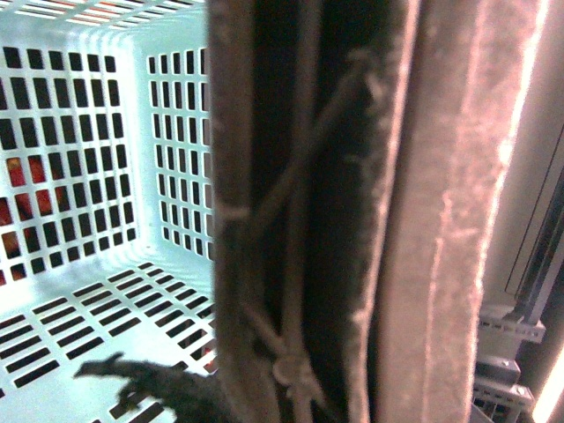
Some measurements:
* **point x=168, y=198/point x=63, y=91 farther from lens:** point x=168, y=198
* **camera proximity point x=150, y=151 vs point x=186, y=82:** point x=186, y=82
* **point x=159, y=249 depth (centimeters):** 37.0
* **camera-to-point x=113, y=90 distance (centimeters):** 30.9
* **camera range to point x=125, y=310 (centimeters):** 29.5
